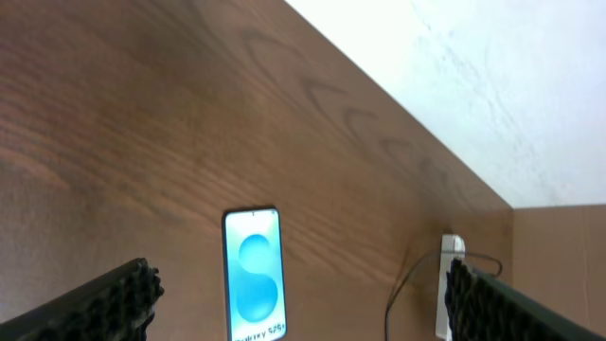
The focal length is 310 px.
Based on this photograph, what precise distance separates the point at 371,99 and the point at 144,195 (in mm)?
412

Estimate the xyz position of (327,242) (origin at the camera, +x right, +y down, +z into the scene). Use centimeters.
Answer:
(3.1, 10.3, 44.9)

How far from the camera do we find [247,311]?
34.9cm

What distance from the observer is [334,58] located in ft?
1.671

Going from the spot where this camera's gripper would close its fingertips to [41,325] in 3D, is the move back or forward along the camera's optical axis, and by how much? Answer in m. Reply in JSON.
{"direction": "back", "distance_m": 0.037}

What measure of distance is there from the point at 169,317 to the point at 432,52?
0.505 meters

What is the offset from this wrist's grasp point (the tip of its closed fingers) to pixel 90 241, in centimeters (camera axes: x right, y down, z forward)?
(-19.0, 2.8, 17.5)

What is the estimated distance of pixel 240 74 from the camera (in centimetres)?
39.0

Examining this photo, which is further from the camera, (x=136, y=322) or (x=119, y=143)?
(x=119, y=143)

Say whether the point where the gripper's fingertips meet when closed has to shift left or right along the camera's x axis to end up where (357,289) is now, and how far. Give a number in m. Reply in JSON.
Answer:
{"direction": "right", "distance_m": 0.082}

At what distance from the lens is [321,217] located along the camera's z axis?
448 millimetres

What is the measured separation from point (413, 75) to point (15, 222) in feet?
1.820

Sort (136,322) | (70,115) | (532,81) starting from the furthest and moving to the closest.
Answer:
(532,81), (70,115), (136,322)

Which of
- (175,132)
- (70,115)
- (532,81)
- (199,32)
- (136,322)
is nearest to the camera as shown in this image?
(136,322)

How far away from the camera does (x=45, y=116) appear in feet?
0.853

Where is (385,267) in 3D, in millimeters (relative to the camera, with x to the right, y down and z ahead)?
(139, 167, 530)

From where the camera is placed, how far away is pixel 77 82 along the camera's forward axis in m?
0.277

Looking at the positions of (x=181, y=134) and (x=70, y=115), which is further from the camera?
(x=181, y=134)

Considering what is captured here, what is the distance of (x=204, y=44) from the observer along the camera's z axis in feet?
1.189

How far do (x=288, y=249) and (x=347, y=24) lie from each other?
1.130 feet

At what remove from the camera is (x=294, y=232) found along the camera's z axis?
415mm

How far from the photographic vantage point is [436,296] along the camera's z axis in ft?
2.042

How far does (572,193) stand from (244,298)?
36.07 inches

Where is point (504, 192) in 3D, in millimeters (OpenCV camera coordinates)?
(585, 64, 899)

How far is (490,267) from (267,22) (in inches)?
32.03

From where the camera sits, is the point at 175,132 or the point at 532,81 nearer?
the point at 175,132

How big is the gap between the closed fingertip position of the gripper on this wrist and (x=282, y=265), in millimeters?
309
